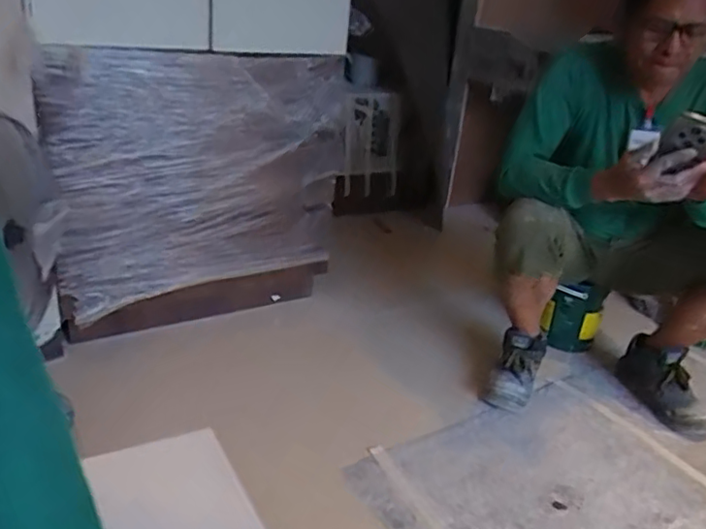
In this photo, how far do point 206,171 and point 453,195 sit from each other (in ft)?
4.406

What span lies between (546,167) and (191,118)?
2.571ft

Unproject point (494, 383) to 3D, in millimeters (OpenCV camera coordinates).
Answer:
(324, 272, 1411)

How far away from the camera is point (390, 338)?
186.8cm

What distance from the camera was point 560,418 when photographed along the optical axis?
4.431 ft

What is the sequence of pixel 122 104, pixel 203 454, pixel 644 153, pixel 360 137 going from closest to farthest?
1. pixel 203 454
2. pixel 644 153
3. pixel 122 104
4. pixel 360 137

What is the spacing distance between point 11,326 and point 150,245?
4.168 ft

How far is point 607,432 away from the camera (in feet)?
4.390

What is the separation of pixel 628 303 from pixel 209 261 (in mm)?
1247

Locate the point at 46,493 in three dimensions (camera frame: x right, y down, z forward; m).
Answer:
(-0.130, 0.097, 0.260)

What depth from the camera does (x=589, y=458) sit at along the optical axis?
1250 millimetres

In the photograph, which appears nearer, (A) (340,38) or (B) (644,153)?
(B) (644,153)

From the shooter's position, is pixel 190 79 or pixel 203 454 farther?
pixel 190 79

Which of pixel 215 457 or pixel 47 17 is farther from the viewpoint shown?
pixel 47 17

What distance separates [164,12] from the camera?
1439 mm

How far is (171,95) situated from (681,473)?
4.374ft

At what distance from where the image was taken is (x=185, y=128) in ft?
4.600

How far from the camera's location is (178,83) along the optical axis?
53.84 inches

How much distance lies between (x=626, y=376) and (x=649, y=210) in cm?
45.5

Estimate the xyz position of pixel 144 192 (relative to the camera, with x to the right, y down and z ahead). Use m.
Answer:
(-0.481, -0.166, 1.416)

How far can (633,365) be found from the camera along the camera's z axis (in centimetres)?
143.6

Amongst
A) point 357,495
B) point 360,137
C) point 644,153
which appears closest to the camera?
point 644,153

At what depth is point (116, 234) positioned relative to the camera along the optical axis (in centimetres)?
143.5
